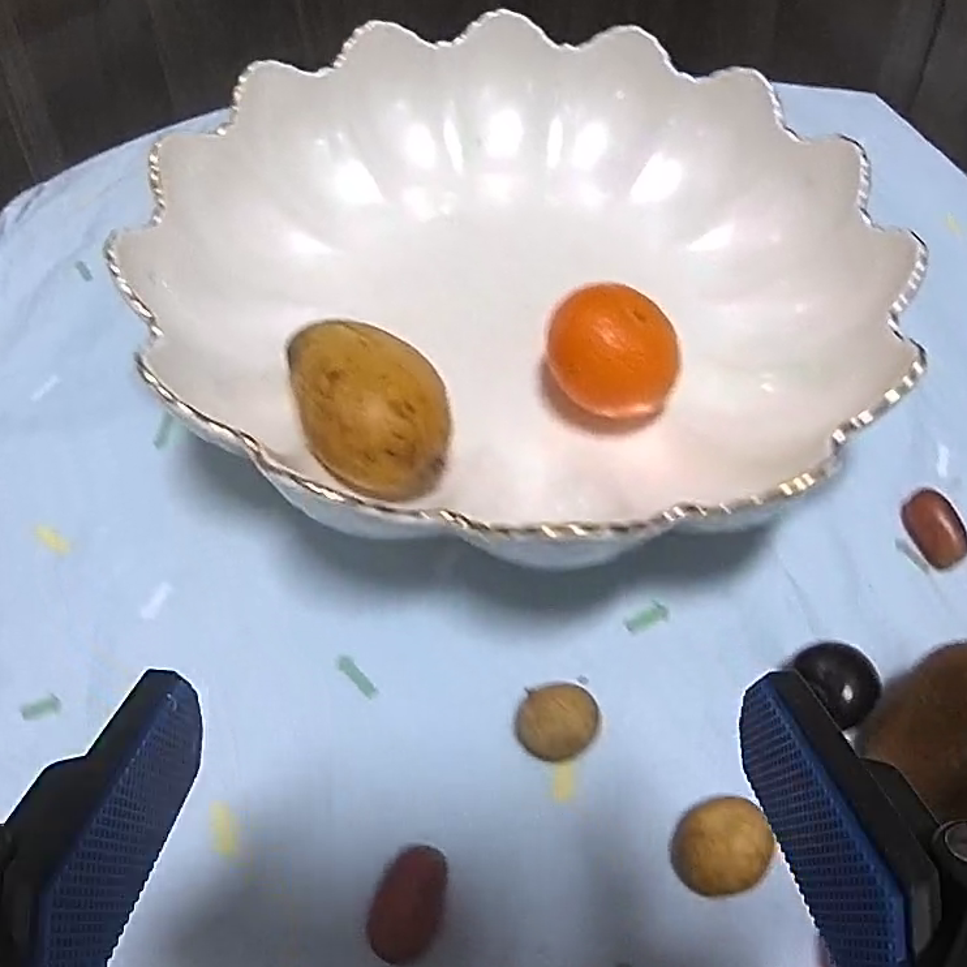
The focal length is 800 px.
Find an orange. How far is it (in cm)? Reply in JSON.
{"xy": [613, 360], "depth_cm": 25.0}
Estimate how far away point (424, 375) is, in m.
0.24
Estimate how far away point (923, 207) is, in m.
0.36
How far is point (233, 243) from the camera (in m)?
0.30
